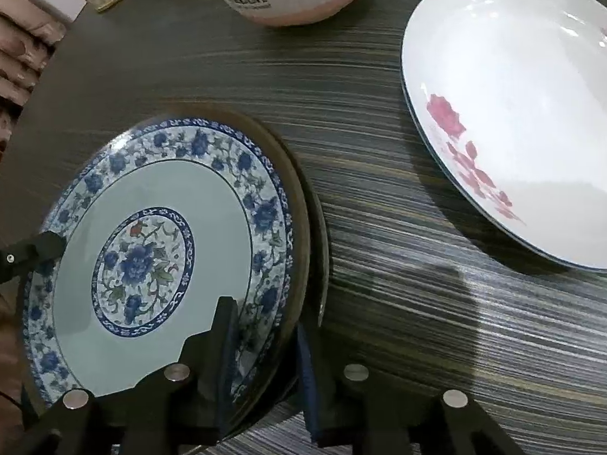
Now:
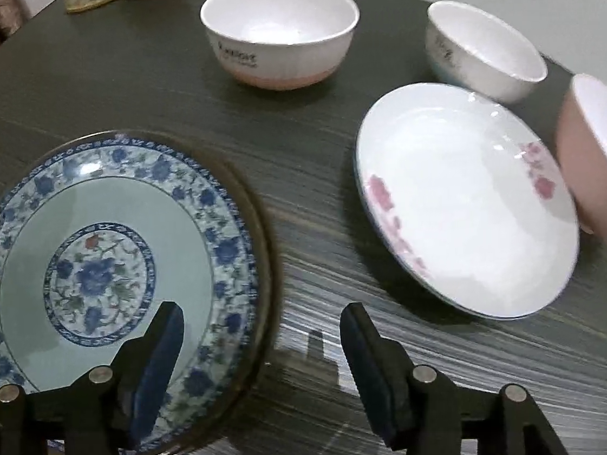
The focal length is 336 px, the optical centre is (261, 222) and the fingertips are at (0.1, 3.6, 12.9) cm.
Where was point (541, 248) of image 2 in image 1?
out of view
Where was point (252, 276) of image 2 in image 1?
[289, 240]
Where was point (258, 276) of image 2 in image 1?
[294, 239]
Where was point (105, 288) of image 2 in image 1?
[146, 274]
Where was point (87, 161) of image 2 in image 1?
[132, 152]
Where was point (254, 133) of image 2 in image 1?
[293, 76]
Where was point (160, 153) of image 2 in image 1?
[197, 127]
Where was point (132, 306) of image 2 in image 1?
[170, 290]
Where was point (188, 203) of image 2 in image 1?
[226, 171]
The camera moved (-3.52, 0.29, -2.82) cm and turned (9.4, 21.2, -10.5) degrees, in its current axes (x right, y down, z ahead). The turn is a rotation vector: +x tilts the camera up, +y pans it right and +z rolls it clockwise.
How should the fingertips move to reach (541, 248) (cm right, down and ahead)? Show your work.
Same point in image 1: out of view, so can't triangulate
Estimated depth ≈ 16.4 cm
Right of the camera ≈ 18.5 cm
Down from the camera ≈ 1.7 cm
Offset = (right, down, depth) - fingertips = (18.5, 1.7, 16.4) - (0.1, 3.6, 12.9) = (18.4, -1.9, 3.5) cm
Would closing now pinch that exact spot? no
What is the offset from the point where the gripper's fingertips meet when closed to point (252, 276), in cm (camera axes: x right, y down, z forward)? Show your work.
Same point in image 1: (289, 240)
Lens distortion: small
Corrected for the turn = (289, 240) rotated by (-9.4, -21.2, 10.5) degrees = (152, 292)
Disparity in x = 152 - 252 = -100 px
Pixels from centre = 152 - 261 = -109 px
Depth = (focal length · move right - pixels from centre · move ahead) / disparity = (336 · (-3.52) - (-109) · (-2.82)) / (-100) = (-1182.72 - 307.38) / (-100) = -1490.1 / (-100) = 14.9 cm
Right of the camera = (x - centre x) · depth / focal length = (252 - 261) · 14.9 / 336 = -0.4 cm
Down from the camera = (y - centre y) · depth / focal length = (276 - 222) · 14.9 / 336 = 2.4 cm
Offset = (right, down, depth) - fingertips = (-0.4, 2.4, 14.9) - (0.1, 3.6, 12.9) = (-0.5, -1.2, 2.0) cm
Would closing now pinch that exact spot? no
